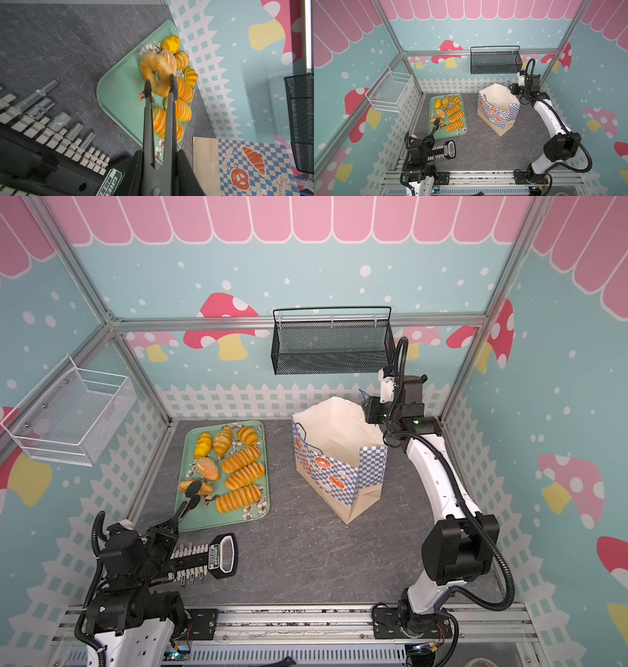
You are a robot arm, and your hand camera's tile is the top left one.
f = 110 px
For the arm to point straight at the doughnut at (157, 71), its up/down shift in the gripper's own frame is 2.9 centimeters up.
